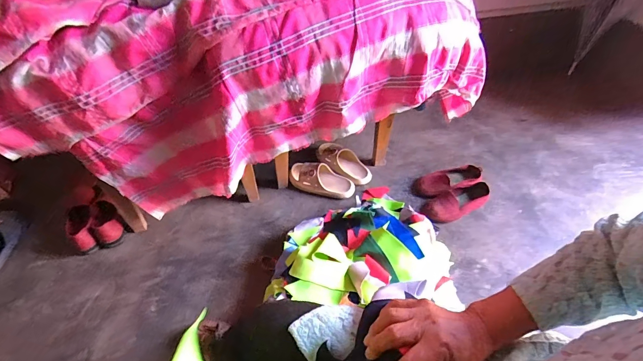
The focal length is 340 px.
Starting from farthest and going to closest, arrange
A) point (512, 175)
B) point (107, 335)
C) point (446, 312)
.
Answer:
point (512, 175) → point (107, 335) → point (446, 312)

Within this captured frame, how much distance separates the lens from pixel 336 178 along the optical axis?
1123 mm

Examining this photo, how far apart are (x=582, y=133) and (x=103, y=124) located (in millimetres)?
1596

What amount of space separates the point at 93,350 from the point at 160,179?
1.389 feet

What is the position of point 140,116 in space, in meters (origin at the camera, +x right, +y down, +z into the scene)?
(-0.398, -0.140, 0.747)

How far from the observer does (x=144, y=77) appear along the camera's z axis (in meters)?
0.69

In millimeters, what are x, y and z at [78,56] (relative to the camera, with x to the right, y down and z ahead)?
(-457, -232, 640)

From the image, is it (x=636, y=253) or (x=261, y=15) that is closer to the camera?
(x=636, y=253)

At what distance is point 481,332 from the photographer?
1.209 feet

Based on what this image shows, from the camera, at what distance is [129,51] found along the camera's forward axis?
657 mm

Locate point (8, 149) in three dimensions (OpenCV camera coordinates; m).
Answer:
(-0.659, -0.066, 0.716)

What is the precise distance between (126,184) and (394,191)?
788 mm

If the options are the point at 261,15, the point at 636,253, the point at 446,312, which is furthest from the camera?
the point at 261,15

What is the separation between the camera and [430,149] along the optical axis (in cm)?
123.8

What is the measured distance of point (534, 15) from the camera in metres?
1.53

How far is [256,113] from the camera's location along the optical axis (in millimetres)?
750

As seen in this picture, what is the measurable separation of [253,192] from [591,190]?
1.12 metres

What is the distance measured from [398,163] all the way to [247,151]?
1.944ft

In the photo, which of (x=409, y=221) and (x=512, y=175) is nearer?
(x=409, y=221)

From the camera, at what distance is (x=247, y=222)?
102.2cm

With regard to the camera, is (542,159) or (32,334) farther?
(542,159)

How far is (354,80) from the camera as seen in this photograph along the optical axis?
0.73m

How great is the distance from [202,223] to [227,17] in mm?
610
